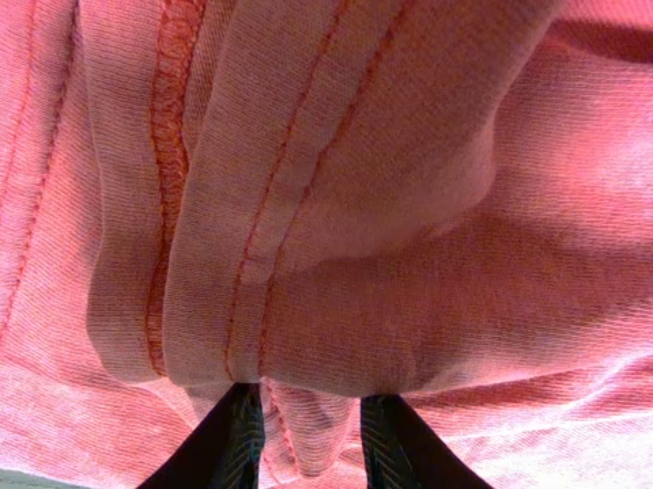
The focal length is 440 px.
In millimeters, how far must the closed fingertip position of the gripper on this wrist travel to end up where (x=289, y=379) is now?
13

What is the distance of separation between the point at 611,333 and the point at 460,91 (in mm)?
53

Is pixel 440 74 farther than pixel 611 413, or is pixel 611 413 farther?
pixel 611 413

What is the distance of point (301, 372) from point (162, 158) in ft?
0.155

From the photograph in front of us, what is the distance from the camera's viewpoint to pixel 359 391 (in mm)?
86

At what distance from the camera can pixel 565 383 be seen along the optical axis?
0.327 ft

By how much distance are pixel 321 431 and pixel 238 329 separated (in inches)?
1.39

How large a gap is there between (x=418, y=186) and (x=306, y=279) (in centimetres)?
2.6

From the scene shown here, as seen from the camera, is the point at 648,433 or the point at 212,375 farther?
the point at 648,433

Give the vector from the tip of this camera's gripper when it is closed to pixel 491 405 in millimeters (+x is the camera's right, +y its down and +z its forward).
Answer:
(41, 3, 6)

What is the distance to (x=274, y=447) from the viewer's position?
0.105 m

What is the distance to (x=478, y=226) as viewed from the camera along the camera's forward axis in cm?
8.6

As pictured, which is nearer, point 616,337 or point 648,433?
point 616,337

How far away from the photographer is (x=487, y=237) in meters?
0.086

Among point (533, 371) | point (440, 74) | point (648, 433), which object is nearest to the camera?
point (440, 74)

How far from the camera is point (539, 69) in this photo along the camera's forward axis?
0.252ft

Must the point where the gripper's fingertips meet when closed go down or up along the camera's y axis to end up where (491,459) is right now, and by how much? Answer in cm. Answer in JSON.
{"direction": "down", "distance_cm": 2.3}

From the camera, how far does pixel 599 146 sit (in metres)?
0.081

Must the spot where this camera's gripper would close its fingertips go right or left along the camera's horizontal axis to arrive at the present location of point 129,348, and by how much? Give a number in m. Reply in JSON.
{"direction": "left", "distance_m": 0.035}

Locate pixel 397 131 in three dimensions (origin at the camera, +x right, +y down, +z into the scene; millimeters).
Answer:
(11, -18, 71)

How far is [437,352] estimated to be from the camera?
0.083 metres

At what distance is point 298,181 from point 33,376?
0.073 metres

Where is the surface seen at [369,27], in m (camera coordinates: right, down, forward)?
(0.006, -0.032, 0.066)

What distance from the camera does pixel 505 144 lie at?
0.272ft

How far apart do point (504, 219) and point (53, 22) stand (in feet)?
0.287

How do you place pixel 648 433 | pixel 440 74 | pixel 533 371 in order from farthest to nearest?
pixel 648 433
pixel 533 371
pixel 440 74

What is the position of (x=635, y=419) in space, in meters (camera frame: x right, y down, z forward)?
(0.079, 0.045, 0.115)
